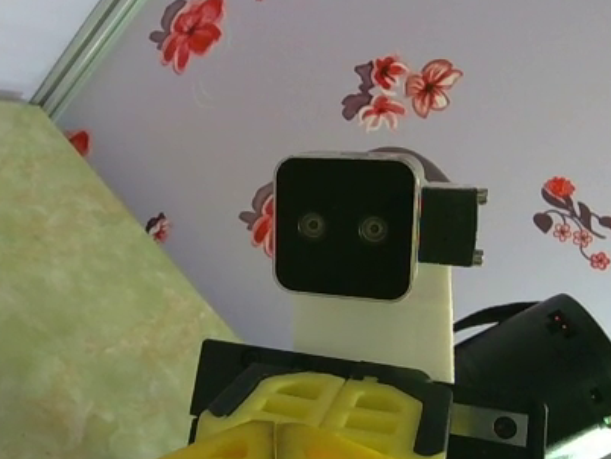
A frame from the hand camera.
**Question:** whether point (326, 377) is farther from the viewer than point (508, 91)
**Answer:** no

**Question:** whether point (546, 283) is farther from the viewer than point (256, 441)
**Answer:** yes

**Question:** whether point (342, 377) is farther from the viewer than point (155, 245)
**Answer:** no

